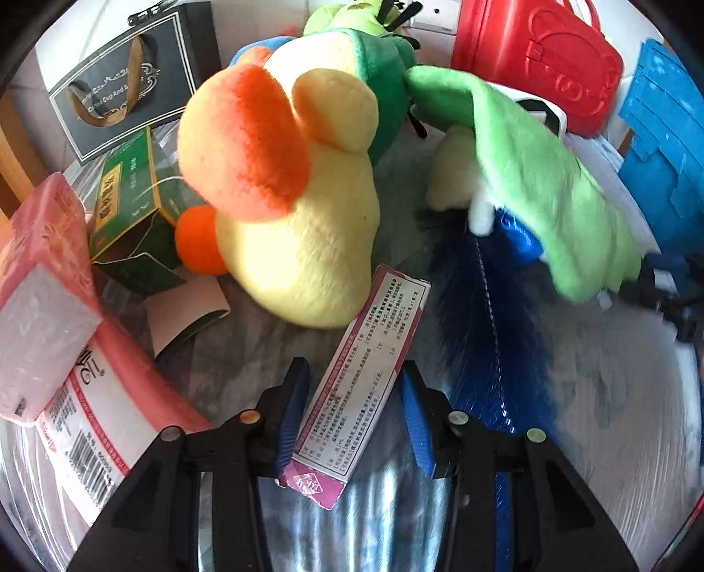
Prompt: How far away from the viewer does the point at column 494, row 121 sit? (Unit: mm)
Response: 74 mm

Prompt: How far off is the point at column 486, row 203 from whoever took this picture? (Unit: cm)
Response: 12.7 cm

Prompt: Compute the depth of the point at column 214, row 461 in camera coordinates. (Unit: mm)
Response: 54 mm

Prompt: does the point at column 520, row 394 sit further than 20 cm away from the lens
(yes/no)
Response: No

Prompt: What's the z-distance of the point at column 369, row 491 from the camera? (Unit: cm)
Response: 9.8 cm

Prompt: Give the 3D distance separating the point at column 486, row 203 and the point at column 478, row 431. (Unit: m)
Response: 0.115 m

